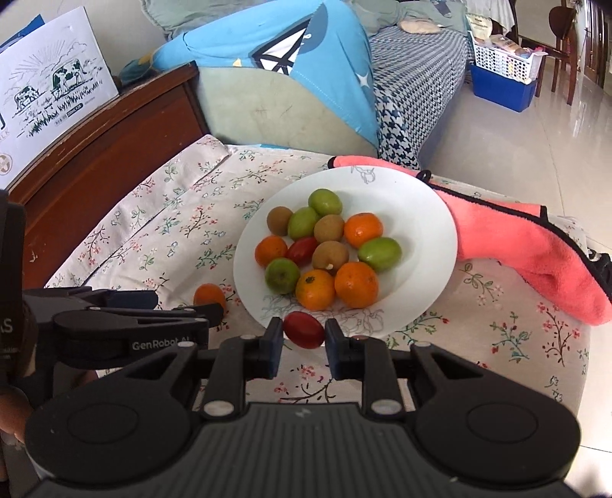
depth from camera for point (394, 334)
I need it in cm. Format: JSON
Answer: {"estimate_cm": 20.5}
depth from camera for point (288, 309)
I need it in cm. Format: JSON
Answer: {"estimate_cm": 22.8}
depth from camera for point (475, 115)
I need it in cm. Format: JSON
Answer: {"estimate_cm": 110.8}
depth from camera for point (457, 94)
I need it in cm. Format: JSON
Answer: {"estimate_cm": 108.0}
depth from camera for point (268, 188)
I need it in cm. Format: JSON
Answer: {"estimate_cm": 37.6}
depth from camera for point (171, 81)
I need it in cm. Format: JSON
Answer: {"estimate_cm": 37.4}
